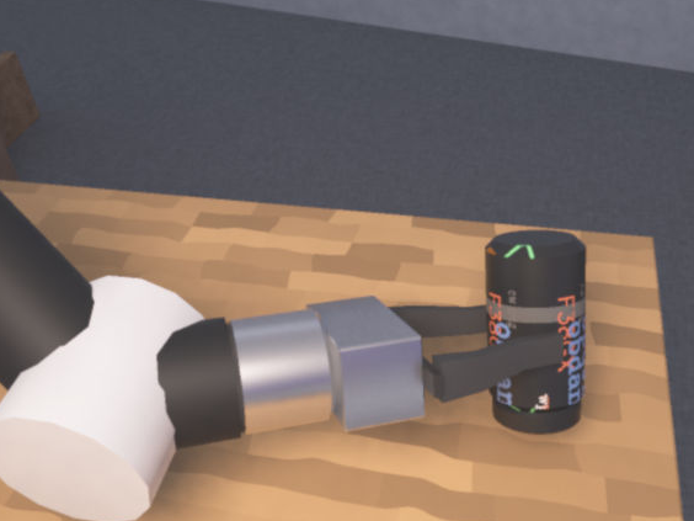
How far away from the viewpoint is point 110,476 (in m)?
0.380

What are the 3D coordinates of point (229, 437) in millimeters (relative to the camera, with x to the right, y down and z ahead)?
(-66, 100, 423)

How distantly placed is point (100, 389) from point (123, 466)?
0.040 m

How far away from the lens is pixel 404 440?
53.1 centimetres

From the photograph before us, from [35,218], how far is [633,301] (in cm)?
58.3

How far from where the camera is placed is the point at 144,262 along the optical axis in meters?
0.702

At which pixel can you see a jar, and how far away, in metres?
(537, 304), 0.451 metres

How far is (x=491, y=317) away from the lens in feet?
1.561

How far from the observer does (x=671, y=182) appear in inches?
79.18

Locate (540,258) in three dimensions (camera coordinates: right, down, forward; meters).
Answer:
(0.116, -0.001, 0.444)

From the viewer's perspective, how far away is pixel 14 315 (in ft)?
1.297

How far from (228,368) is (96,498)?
0.317ft

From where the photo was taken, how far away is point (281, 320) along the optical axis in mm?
434

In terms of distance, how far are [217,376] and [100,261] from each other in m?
0.349

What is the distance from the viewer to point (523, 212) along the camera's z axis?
1.961 meters
